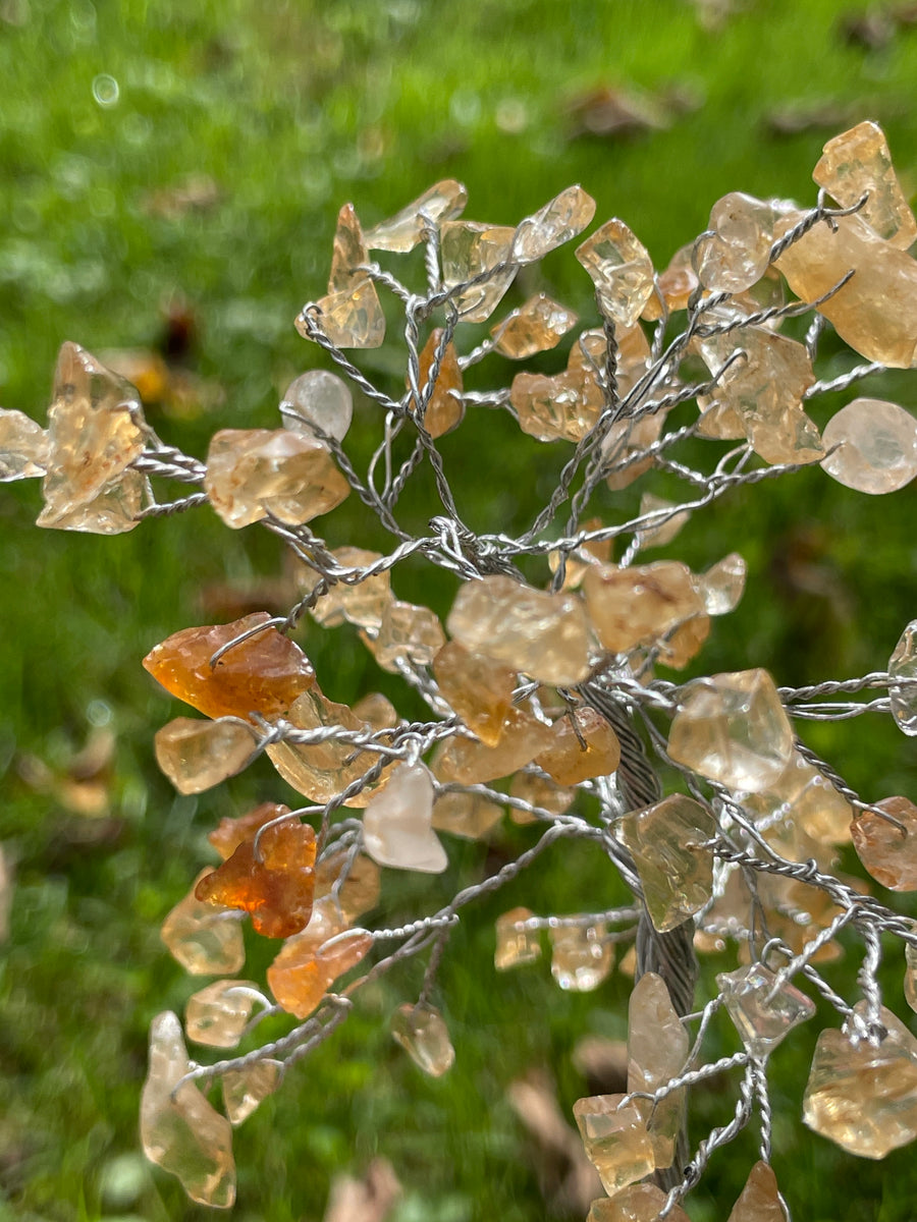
The rough cut gemstone near <184, 1120> appears at a camera distance of 12 centimetres.
The camera is separated from the crystal chip near <763, 1006> by 11 centimetres.
The z-distance from the camera to the point at <213, 647> is 11 centimetres.
The orange crystal chip near <234, 671> sits 11 centimetres from the camera.
The point at <477, 695> sits 10 centimetres from the camera.
Along the camera's viewing axis, the point at <765, 709> is 10 centimetres out.
In this image, the depth of the point at <872, 254> is roughly 10 centimetres.
